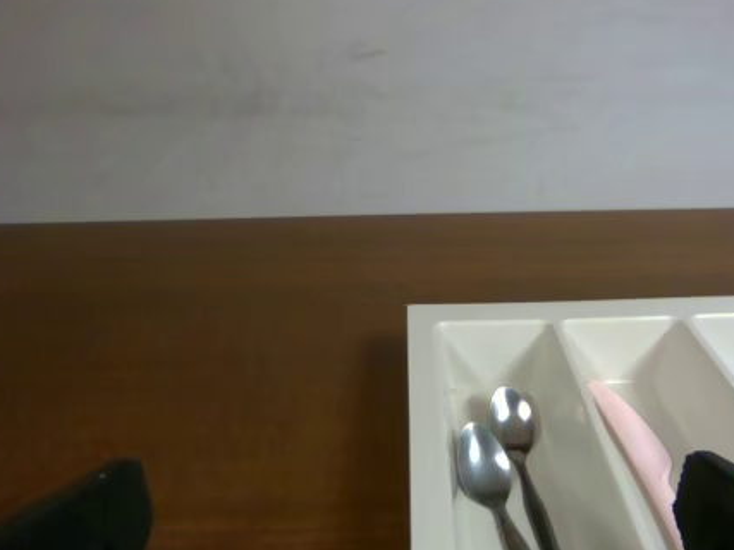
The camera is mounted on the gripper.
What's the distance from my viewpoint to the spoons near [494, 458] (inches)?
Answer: Its depth is about 11.4 in.
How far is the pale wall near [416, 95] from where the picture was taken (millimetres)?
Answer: Maybe 566 mm.
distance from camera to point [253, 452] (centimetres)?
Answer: It's roughly 33.3 cm from the lens.
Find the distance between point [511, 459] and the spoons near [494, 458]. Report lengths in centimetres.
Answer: Roughly 2.4 cm.
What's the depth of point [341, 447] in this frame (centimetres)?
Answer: About 33.0 cm from the camera.
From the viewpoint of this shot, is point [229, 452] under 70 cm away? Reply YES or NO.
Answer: YES
